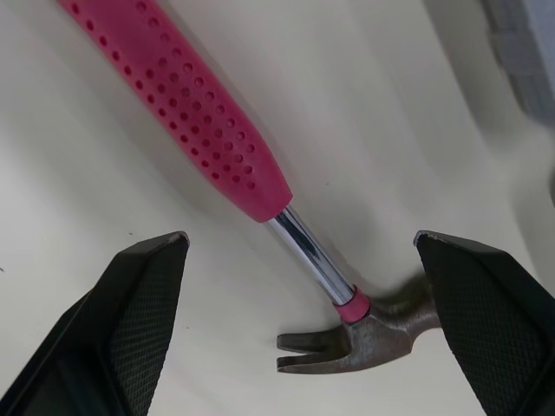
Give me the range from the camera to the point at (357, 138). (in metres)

about 0.108 metres

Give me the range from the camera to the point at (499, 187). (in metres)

about 0.113 metres

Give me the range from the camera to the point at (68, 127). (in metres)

about 0.104 metres

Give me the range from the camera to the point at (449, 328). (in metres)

about 0.085 metres

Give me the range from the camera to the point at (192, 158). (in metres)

about 0.102 metres

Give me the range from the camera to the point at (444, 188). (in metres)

about 0.114 metres

